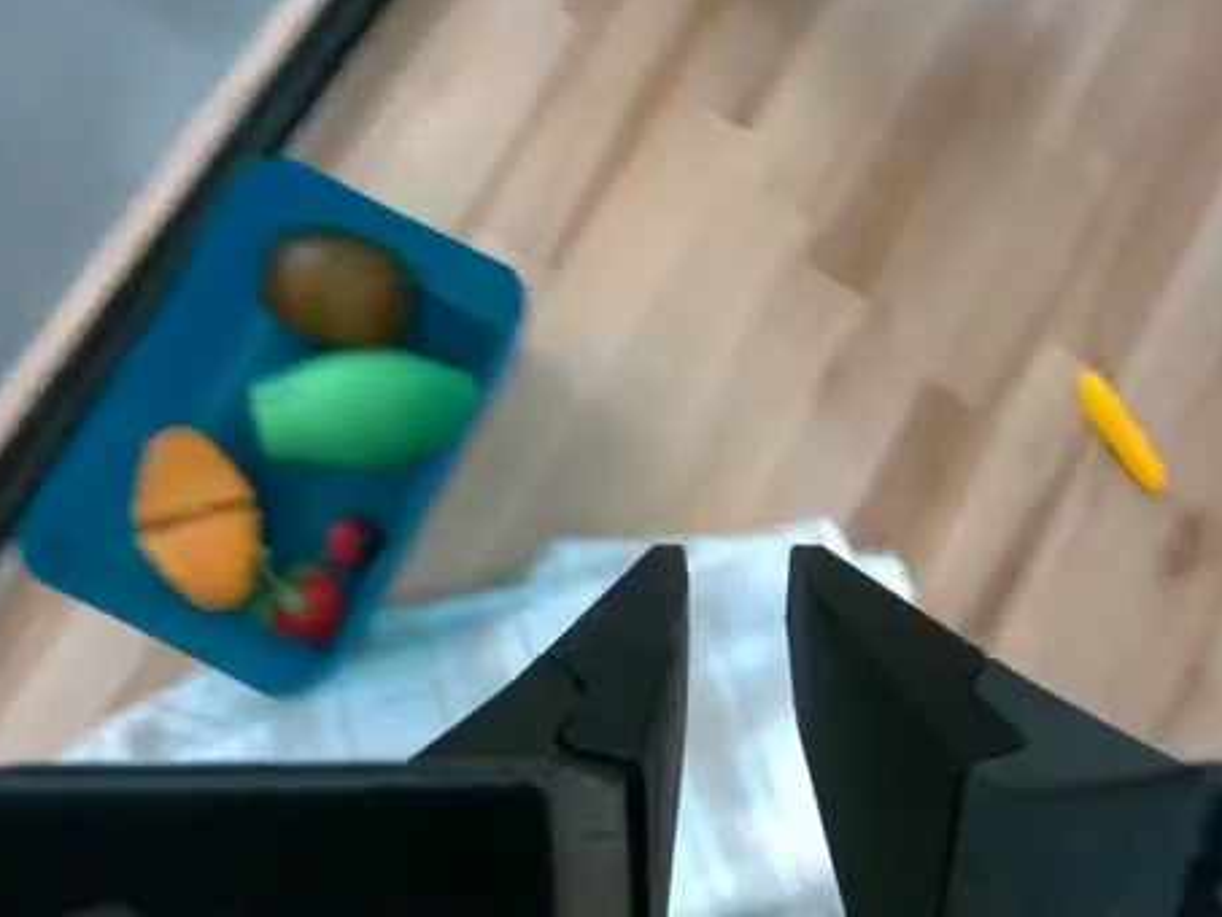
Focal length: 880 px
- To get rid of the orange carrot at (x=195, y=516) with a single half-width crop, which side should I cut away, right or left?
- Left.
- Turn the image a quarter turn anticlockwise: which of the brown kiwi at (x=335, y=281) or the red strawberry at (x=319, y=586) is then nearer the right-hand edge?
- The red strawberry.
- To drag the orange carrot at (x=195, y=516) toward the middle of the image, which side of it do you hold, left or right?
- Right.
